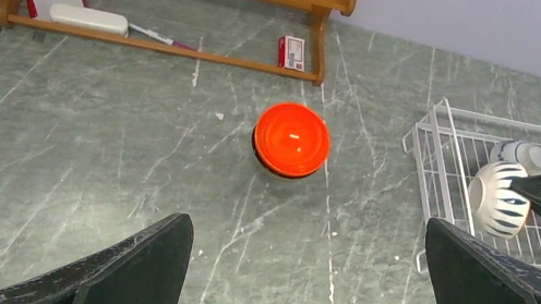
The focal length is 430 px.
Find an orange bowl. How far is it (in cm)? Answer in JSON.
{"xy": [291, 135], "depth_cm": 64.3}
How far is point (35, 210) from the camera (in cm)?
53.3
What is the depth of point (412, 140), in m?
0.810
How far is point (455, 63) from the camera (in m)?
0.944
